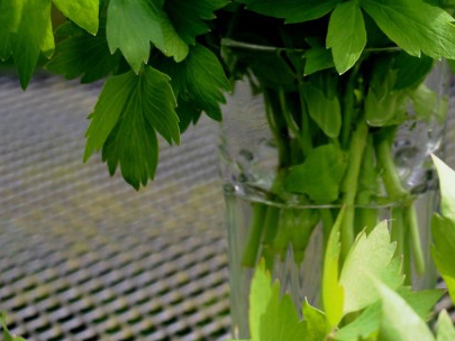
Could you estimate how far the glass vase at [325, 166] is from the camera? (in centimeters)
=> 70.6 cm.
